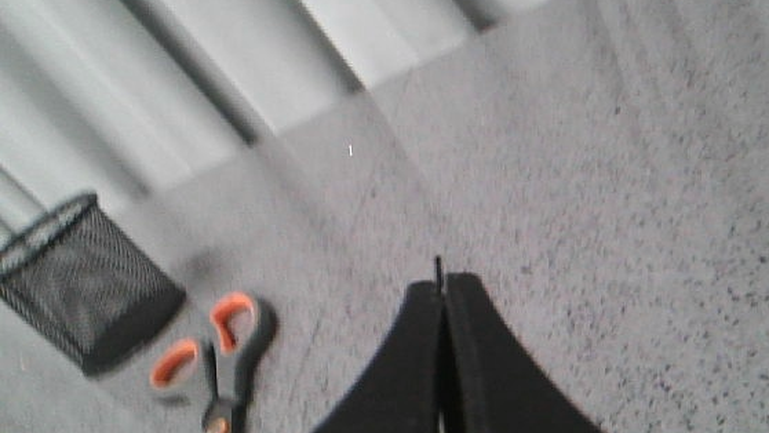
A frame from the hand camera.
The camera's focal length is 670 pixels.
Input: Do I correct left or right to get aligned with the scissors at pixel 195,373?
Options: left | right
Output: left
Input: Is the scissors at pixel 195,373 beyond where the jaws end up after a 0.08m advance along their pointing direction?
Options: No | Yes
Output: Yes
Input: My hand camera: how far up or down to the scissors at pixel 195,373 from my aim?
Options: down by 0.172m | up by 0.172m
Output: down by 0.172m
